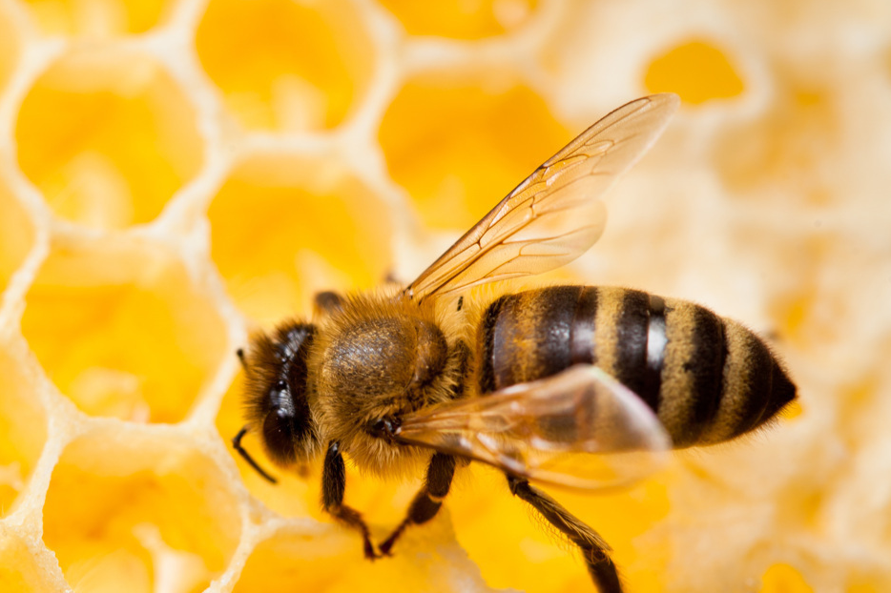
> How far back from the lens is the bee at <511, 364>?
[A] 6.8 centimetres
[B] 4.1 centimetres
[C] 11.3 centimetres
B
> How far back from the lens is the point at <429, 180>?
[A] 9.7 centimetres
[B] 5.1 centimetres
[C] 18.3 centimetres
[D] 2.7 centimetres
B
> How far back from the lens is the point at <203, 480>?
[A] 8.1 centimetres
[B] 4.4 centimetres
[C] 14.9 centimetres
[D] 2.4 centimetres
B
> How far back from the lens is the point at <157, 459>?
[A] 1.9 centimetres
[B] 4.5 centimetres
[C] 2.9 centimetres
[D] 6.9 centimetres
B
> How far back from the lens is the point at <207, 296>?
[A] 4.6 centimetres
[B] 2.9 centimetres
A
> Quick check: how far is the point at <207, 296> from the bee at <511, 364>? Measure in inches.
0.4 inches
